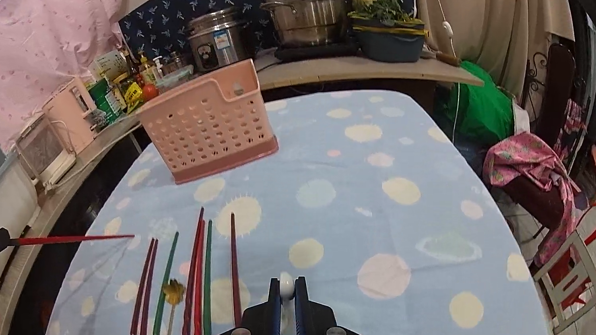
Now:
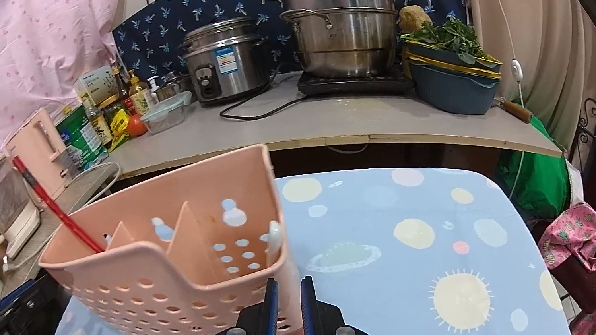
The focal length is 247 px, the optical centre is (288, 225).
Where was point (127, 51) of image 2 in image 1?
[133, 37]
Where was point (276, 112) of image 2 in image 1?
[259, 71]
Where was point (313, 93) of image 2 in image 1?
[286, 58]
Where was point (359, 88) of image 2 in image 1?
[319, 52]
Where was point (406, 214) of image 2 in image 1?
[335, 107]
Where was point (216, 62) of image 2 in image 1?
[213, 41]
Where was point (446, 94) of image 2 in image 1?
[380, 49]
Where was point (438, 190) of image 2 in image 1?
[360, 98]
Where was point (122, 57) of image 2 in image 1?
[128, 43]
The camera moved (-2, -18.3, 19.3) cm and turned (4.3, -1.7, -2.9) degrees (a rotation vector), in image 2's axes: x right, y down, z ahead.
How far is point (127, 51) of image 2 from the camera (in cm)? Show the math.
Match in image 1: (133, 37)
Lens distortion: too large to triangulate
Depth by eye ≈ 73.1 cm
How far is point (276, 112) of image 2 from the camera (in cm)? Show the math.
Match in image 1: (259, 71)
Lens distortion: too large to triangulate
Depth by eye ≈ 50.7 cm
